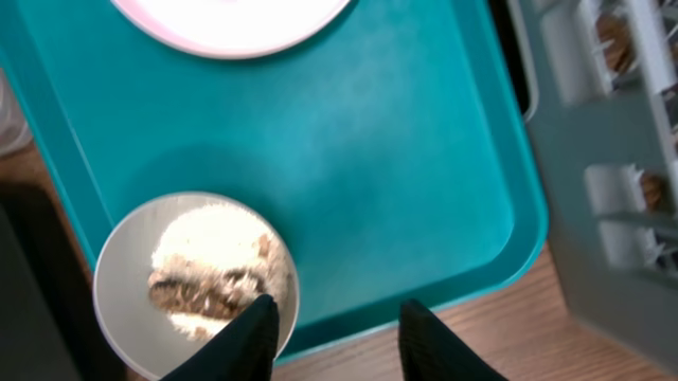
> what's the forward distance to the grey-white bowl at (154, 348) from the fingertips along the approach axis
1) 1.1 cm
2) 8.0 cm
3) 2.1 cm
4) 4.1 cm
2
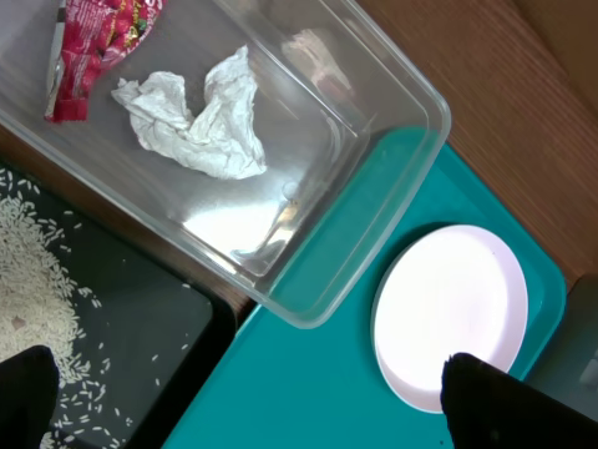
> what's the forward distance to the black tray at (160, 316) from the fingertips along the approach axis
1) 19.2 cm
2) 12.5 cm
1
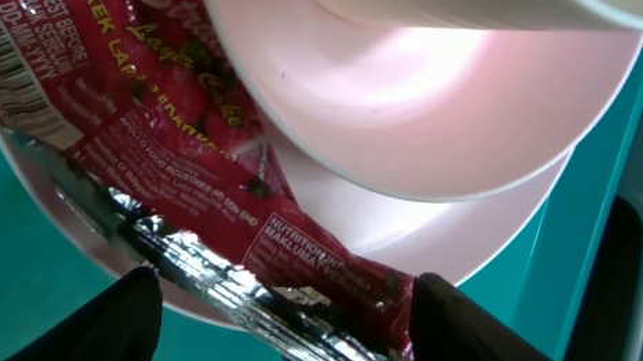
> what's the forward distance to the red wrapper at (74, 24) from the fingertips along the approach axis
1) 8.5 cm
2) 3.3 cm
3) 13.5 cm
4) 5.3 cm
2
